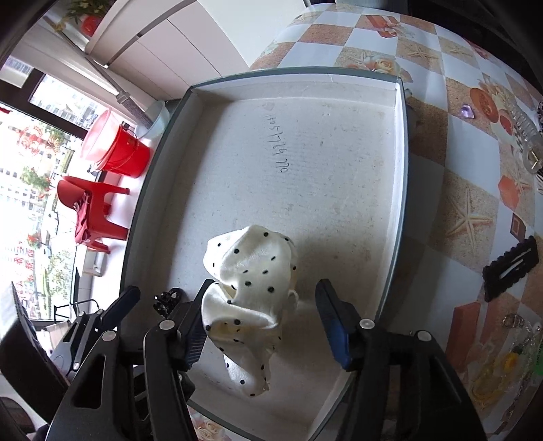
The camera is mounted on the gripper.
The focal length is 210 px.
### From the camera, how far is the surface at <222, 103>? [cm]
I'd estimate 19.5 centimetres.

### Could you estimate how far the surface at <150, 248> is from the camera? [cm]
The surface at <150, 248> sits about 18.9 centimetres away.

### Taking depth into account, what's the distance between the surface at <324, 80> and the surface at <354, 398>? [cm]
About 19.5 centimetres apart.

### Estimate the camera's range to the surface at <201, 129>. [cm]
Close to 19.8 centimetres.

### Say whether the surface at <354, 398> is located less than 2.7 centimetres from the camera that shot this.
No

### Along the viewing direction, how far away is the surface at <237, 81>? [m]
Around 0.160 metres.

